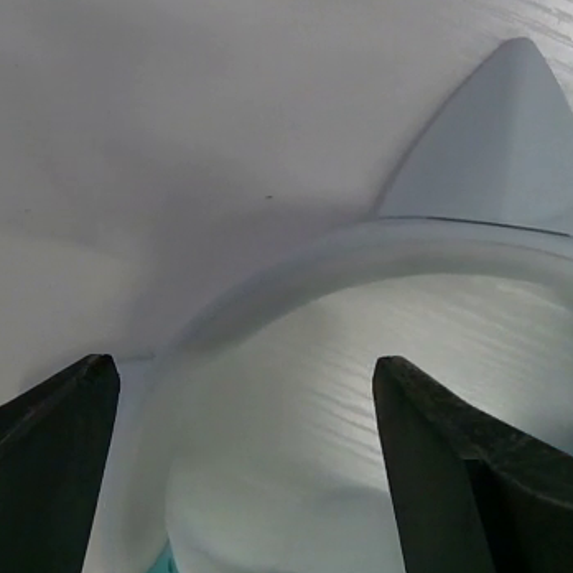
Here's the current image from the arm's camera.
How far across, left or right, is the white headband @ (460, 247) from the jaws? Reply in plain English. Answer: 5.4 centimeters to the right to line up with the white headband @ (460, 247).
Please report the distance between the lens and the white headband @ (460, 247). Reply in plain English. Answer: Estimated at 16.0 centimeters.
